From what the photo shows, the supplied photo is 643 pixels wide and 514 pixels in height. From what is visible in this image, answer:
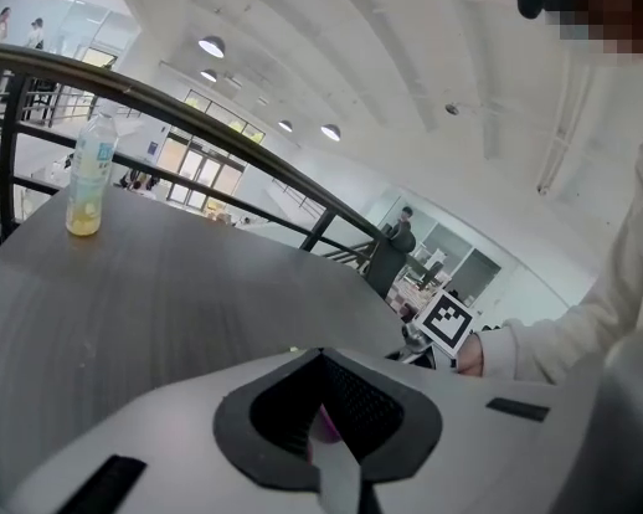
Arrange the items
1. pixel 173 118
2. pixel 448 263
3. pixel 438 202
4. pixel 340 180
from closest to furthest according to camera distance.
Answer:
pixel 173 118 < pixel 438 202 < pixel 448 263 < pixel 340 180

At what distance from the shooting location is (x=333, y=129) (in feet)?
11.870

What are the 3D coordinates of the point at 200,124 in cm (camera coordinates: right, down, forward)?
(-36.8, -40.3, 43.5)

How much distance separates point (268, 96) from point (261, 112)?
603 mm

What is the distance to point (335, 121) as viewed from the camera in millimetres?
4907

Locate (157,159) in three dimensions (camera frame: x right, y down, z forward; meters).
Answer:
(-5.061, -2.996, 4.208)

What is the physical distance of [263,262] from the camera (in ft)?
1.726

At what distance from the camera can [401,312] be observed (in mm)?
1372

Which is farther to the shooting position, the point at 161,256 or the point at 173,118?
the point at 173,118

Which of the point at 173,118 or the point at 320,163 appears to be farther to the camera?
the point at 320,163

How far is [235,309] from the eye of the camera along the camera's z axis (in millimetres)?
322

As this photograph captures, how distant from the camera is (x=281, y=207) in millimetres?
6177

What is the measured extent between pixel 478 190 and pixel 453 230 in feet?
5.184

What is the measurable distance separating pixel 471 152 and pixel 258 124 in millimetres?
6576

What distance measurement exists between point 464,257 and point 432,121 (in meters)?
3.104

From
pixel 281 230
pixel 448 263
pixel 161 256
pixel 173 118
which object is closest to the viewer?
pixel 161 256

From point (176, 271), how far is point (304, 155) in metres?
6.742

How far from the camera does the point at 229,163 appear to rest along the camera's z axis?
6.196 meters

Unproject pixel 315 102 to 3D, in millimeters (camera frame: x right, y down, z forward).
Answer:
(-148, -4423, 4420)

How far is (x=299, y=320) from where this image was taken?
41.0 cm

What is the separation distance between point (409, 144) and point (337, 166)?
6.890 ft

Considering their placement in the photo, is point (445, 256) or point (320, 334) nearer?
point (320, 334)

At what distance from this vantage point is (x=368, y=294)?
33.40 inches
